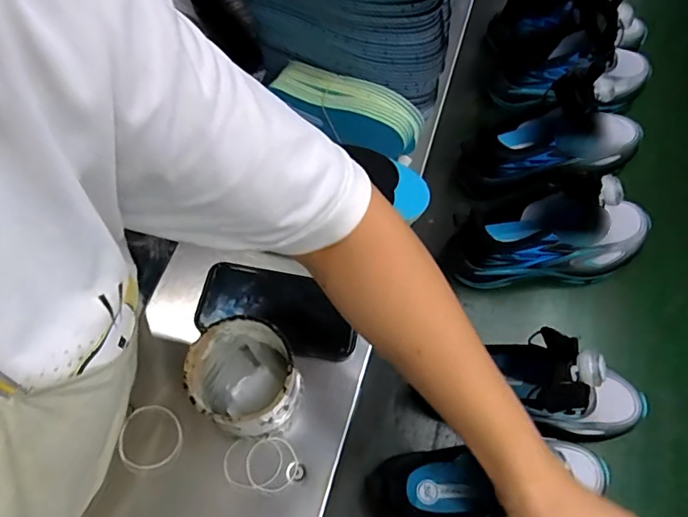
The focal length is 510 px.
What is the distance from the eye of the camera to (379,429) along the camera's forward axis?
1.629ft

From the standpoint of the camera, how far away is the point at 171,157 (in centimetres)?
21.3

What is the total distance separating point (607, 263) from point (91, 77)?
0.526m

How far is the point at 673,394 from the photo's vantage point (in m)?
0.516

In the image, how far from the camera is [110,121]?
194 mm

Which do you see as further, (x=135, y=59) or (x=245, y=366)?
(x=245, y=366)

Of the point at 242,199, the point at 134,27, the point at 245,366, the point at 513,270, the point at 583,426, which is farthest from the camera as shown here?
the point at 513,270

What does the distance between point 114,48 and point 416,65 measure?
0.427 meters

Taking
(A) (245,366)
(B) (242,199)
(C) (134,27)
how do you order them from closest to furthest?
(C) (134,27) → (B) (242,199) → (A) (245,366)

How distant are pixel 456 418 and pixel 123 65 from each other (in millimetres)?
243

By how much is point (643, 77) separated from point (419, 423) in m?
0.526

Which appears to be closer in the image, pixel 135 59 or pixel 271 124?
pixel 135 59

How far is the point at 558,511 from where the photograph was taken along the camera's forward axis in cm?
26.8

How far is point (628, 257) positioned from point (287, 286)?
37.1 cm

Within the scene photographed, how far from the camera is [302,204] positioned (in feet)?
0.844

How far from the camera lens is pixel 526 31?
0.679 meters

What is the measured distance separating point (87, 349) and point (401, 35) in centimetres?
44.4

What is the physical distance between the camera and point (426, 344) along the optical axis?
283 mm

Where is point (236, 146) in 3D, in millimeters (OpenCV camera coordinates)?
(-48, -49, 223)

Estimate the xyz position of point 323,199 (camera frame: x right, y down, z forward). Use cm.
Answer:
(-1.1, -3.1, 26.1)

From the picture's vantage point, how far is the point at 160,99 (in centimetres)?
19.9

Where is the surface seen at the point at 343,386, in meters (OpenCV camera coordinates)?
(0.000, 0.158, 0.623)
